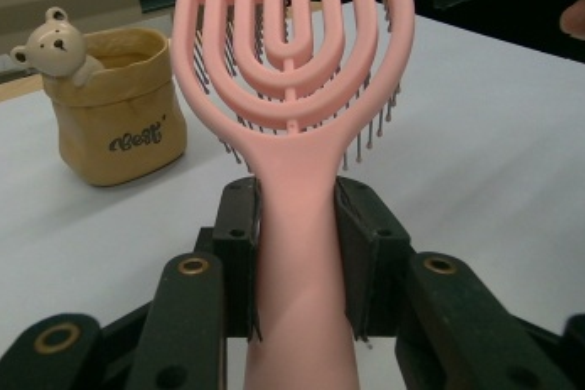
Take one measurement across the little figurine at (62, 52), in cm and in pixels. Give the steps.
True span ≈ 2.7 cm
Edges: (43, 72), (81, 34)
Apparent span = sqrt((81 - 43)^2 + (72 - 34)^2) = 54 px
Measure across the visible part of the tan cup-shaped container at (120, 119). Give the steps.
True span ≈ 10.1 cm
Edges: (99, 32), (130, 179)
Apparent span = sqrt((130 - 99)^2 + (179 - 32)^2) = 150 px
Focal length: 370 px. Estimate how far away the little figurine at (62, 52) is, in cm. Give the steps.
Depth = focal length * true span / apparent span = 370 * 2.7 / 54 = 18.5 cm
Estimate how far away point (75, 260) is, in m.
0.20
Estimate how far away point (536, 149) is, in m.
0.26
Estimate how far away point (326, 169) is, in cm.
8.9
